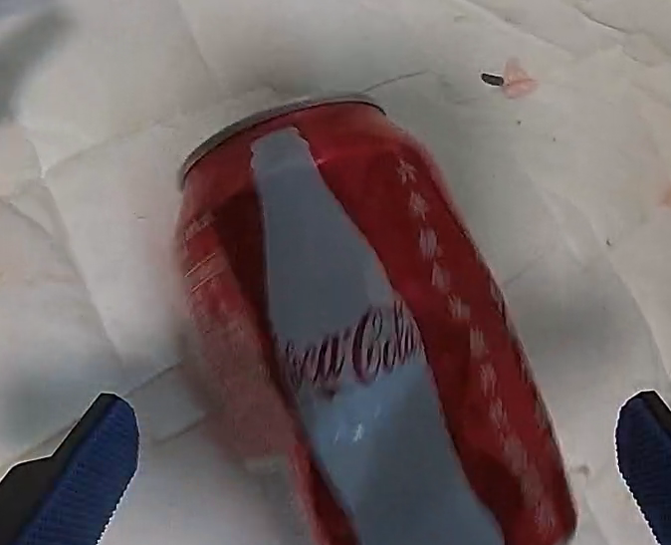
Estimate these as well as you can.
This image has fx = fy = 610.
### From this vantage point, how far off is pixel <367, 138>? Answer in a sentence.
It's about 12.1 cm away.

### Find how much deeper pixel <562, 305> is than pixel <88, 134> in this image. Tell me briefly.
by 4.6 cm

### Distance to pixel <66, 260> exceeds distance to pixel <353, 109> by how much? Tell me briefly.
About 2.4 cm further away.

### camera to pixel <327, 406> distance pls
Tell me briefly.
10.8 cm or so.

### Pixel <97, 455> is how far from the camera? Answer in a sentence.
I'd estimate 9.6 cm.

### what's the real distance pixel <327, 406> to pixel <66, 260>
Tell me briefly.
Best guess: 8.5 cm.

